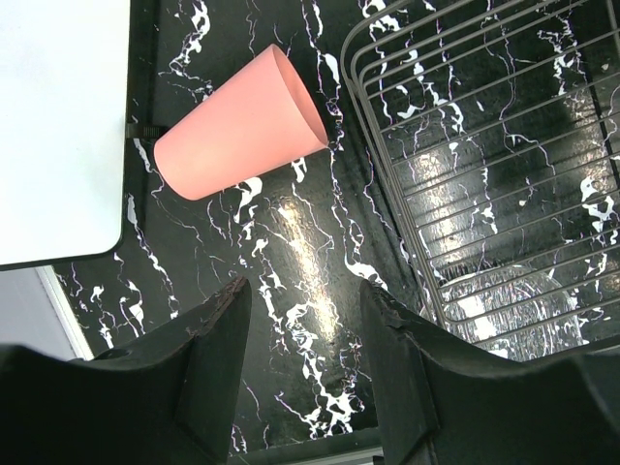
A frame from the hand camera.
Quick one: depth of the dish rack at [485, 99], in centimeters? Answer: approximately 32.7 centimeters
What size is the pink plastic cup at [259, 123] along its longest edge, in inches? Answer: approximately 5.6 inches
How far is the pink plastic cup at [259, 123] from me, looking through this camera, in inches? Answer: approximately 10.8 inches
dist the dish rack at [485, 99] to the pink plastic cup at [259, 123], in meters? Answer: approximately 0.201 meters
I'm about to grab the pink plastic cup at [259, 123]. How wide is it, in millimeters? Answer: approximately 71 millimeters
